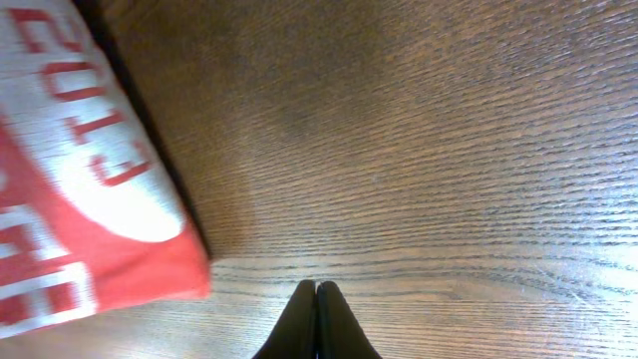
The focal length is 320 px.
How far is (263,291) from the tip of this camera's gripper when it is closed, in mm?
113

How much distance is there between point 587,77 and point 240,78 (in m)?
0.127

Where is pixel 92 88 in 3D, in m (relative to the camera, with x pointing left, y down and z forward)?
(0.110, -0.044, 0.157)

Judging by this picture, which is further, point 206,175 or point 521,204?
point 206,175

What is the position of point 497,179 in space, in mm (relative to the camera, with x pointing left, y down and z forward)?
(-66, 1, 116)

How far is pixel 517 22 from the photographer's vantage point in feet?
0.318

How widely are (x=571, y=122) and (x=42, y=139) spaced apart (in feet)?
0.683

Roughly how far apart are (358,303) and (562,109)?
0.123 meters

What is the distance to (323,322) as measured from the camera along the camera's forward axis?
68 millimetres

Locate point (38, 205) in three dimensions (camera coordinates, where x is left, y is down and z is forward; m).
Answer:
(0.129, 0.013, 0.148)

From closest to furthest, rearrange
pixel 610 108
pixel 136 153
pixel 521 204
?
1. pixel 610 108
2. pixel 521 204
3. pixel 136 153

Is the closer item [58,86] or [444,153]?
[444,153]

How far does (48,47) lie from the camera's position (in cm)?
14.7

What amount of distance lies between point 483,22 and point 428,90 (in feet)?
0.085

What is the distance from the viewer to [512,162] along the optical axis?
11.2 centimetres

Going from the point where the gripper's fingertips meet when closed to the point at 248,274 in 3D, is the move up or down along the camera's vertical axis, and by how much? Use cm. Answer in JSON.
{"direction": "down", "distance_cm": 2.4}

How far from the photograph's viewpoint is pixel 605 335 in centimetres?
12.0

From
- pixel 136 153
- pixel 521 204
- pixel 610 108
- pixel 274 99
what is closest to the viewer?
pixel 610 108

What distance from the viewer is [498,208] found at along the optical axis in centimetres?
12.0

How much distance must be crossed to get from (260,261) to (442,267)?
0.100 meters

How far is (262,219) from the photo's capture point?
175 mm

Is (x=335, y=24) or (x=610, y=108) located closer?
(x=610, y=108)

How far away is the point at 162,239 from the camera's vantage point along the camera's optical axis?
0.177 meters

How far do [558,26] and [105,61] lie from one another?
199 mm

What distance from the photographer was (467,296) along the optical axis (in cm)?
13.9

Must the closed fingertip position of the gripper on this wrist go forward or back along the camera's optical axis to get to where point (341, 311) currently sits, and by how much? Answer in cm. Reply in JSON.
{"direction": "back", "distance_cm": 2.3}

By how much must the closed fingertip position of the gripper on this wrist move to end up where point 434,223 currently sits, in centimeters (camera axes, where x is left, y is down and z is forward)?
(-4.9, -1.6, 3.8)
